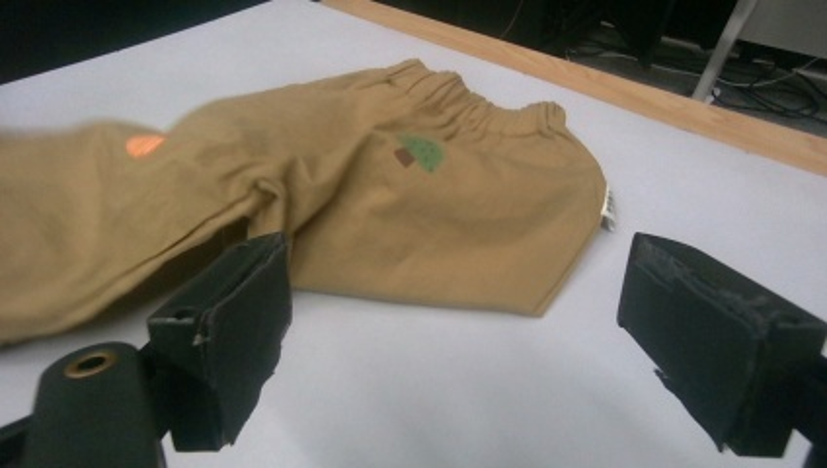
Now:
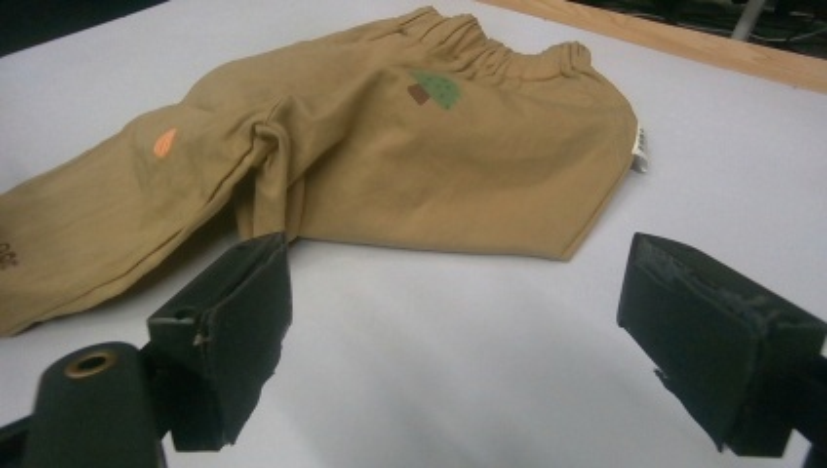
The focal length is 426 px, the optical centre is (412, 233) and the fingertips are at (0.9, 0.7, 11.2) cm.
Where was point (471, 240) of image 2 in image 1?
[451, 294]
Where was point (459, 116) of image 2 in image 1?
[441, 177]
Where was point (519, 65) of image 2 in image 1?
[500, 120]
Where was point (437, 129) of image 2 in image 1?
[421, 190]
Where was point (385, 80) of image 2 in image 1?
[373, 143]
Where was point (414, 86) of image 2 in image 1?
[400, 150]
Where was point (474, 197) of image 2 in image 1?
[455, 254]
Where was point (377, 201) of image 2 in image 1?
[363, 255]
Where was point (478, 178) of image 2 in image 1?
[458, 235]
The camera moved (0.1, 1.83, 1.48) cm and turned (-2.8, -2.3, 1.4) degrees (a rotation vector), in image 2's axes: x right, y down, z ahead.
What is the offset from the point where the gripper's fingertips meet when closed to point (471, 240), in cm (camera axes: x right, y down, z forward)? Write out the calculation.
Same point in image 1: (451, 294)
Lens distortion: small
With the camera's turn undone = (451, 294) rotated by (2.8, 2.3, -1.4) degrees = (469, 272)
Disparity in y = 272 - 240 = 32 px
Pixels from centre = 272 - 233 = 39 px
Depth = (focal length · move down - pixels from centre · move ahead) / disparity = (426 · 1.83 - 39 · 1.48) / 32 = (779.58 - 57.72) / 32 = 721.86 / 32 = 22.6 cm
Right of the camera = (x - centre x) · depth / focal length = (471 - 412) · 22.6 / 426 = 3.1 cm
Down from the camera = (y - centre y) · depth / focal length = (240 - 233) · 22.6 / 426 = 0.4 cm
Offset = (right, down, depth) - fingertips = (3.1, 0.4, 22.6) - (0.9, 0.7, 11.2) = (2.2, -0.3, 11.4) cm
Between the fingers? no
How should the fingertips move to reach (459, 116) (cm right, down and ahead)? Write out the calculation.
Same point in image 1: (441, 177)
Lens distortion: small
With the camera's turn undone = (441, 177) rotated by (2.8, 2.3, -1.4) degrees = (457, 155)
Disparity in y = 155 - 116 = 39 px
Pixels from centre = 155 - 233 = -78 px
Depth = (focal length · move down - pixels from centre · move ahead) / disparity = (426 · 1.83 - (-78) · 1.48) / 39 = (779.58 - (-115.44)) / 39 = 895.02 / 39 = 22.9 cm
Right of the camera = (x - centre x) · depth / focal length = (459 - 412) · 22.9 / 426 = 2.5 cm
Down from the camera = (y - centre y) · depth / focal length = (116 - 233) · 22.9 / 426 = -6.3 cm
Offset = (right, down, depth) - fingertips = (2.5, -6.3, 22.9) - (0.9, 0.7, 11.2) = (1.6, -7.0, 11.7) cm
Between the fingers? no
